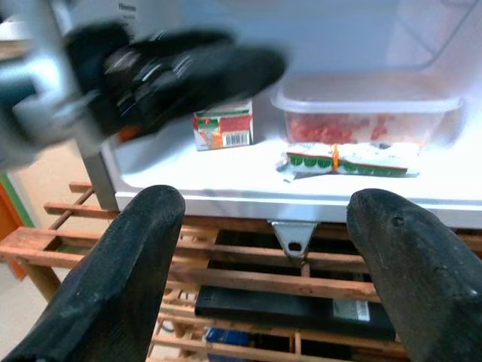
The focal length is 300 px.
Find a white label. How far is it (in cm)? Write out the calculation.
Location: (233, 139)
Edge pixels: (223, 139), (249, 137)
Apparent size = √((249 − 223)² + (139 − 137)²) = 26 px
True size ≈ 3.1 cm
Distance from the camera = focal length × true size ÷ apparent size = 300 × 3.1 ÷ 26 = 35.8 cm
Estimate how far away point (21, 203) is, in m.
0.969
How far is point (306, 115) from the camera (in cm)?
31.8
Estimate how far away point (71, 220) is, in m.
0.340
